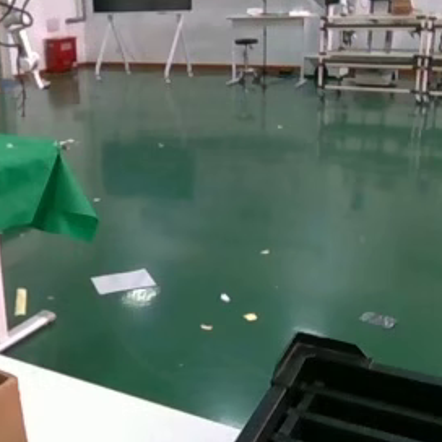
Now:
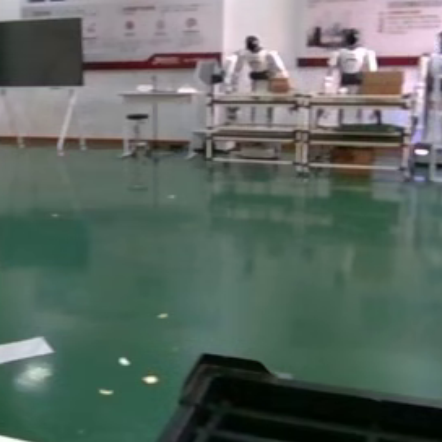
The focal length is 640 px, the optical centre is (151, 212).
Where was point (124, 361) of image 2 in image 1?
[225, 297]
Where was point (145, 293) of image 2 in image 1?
[248, 227]
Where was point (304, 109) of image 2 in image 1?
[427, 32]
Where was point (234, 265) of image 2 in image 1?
[342, 201]
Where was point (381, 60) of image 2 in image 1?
out of view
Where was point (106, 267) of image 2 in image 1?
[210, 199]
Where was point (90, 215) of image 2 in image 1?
[195, 145]
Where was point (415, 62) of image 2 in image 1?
out of view
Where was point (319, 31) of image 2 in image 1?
out of view
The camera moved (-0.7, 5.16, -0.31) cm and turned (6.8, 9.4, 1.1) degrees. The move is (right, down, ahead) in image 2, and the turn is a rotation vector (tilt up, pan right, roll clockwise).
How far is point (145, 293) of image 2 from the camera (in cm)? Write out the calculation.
In image 1: (248, 227)
Lens distortion: small
Corrected for the turn = (248, 227) rotated by (-6.8, -9.4, -1.1) degrees = (144, 302)
Disparity in y = 302 - 293 = 9 px, too small to triangulate
Depth ≈ 328.3 cm
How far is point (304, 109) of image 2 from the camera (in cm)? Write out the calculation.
In image 1: (427, 32)
Lens distortion: small
Corrected for the turn = (427, 32) rotated by (-6.8, -9.4, -1.1) degrees = (302, 115)
Disparity in y = 115 - 109 = 6 px, too small to triangulate
Depth ≈ 623.2 cm
